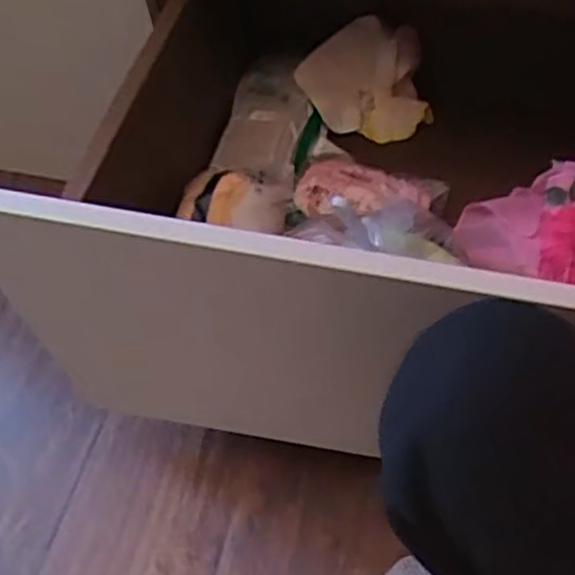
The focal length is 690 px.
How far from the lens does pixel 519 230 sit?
2.442 ft

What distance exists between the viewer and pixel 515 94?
0.771 metres

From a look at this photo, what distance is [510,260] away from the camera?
72.3cm

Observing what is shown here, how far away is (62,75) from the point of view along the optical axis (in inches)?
45.28

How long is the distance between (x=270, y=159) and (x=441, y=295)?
421 millimetres

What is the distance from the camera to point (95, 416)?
0.789 meters

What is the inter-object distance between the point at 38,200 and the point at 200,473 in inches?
13.70

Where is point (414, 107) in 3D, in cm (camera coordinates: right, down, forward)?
(15.6, -20.8, 85.0)

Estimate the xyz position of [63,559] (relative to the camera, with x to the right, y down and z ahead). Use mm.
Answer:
(-221, 277, 717)

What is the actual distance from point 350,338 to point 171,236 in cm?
14.5

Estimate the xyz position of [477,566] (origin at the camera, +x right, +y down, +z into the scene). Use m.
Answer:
(0.090, 0.132, 0.303)

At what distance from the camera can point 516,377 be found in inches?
12.91

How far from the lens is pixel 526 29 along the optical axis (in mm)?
692

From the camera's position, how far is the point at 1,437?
2.637 ft

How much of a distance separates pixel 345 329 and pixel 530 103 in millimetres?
425

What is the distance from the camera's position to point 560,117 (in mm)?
804
